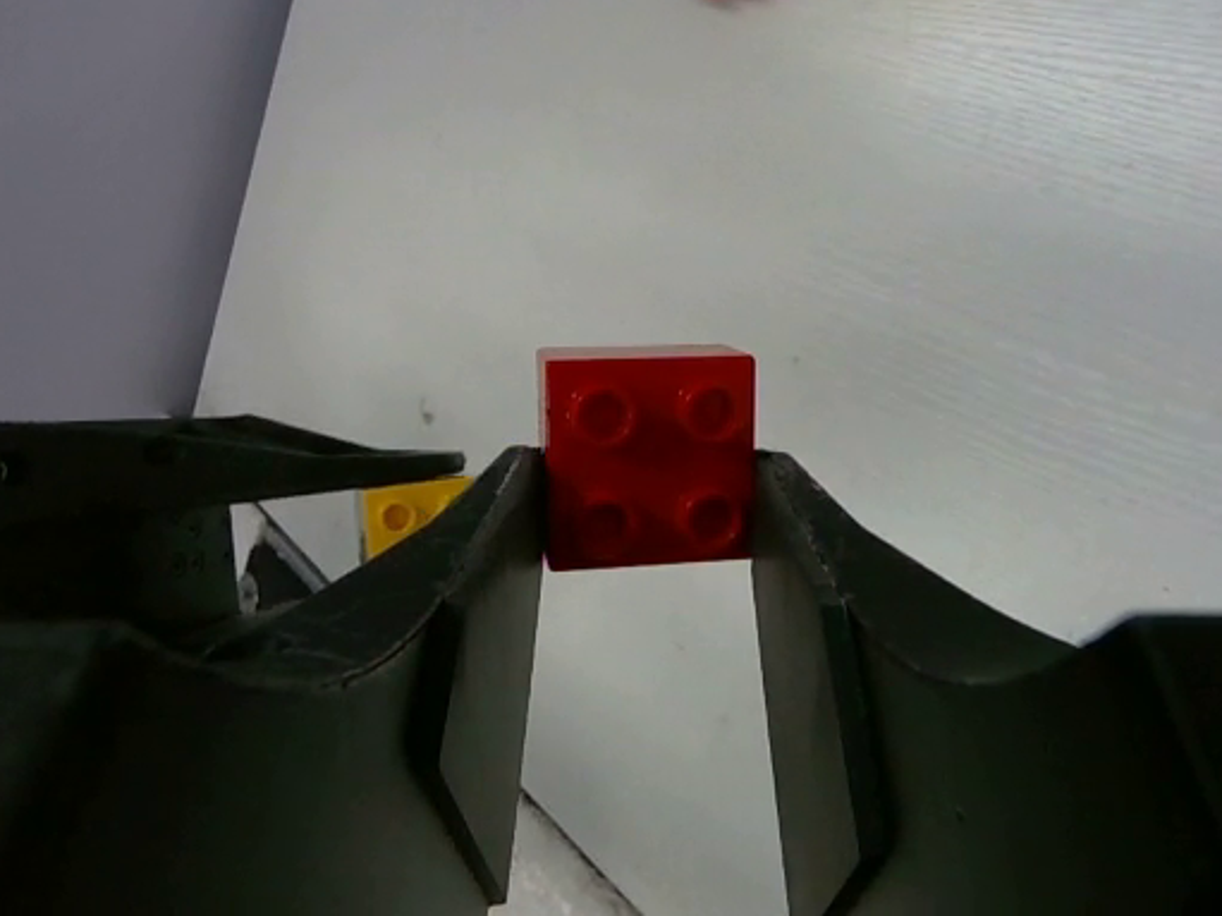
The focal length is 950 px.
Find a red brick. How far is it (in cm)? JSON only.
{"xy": [649, 450], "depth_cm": 13.9}
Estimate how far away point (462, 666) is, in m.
0.086
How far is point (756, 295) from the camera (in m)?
0.404
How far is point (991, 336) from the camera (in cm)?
33.7
